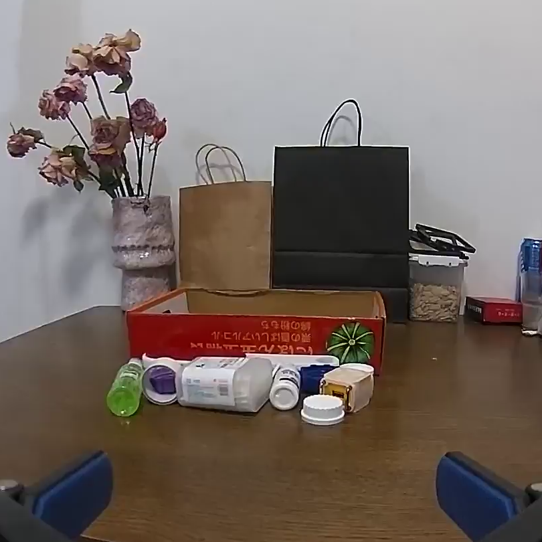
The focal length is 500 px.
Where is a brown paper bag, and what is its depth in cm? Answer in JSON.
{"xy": [225, 218], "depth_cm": 98.2}
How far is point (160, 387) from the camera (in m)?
0.507
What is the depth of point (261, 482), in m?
0.358
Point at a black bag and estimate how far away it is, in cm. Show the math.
Location: (340, 203)
Endpoints: (272, 211), (408, 211)
Apparent size = 408 − 272 = 136 px
Physical size ≈ 25.2 cm
Distance from the camera = focal length × physical size ÷ apparent size = 500 × 25.2 ÷ 136 = 92.6 cm
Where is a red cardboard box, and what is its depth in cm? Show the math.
Location: (180, 324)
Endpoints: (126, 315), (384, 332)
Apparent size = √((384 − 126)² + (332 − 315)²) = 259 px
Physical size ≈ 32.4 cm
Distance from the camera = focal length × physical size ÷ apparent size = 500 × 32.4 ÷ 259 = 62.5 cm
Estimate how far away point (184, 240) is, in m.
1.021
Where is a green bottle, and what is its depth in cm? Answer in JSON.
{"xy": [124, 397], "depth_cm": 47.3}
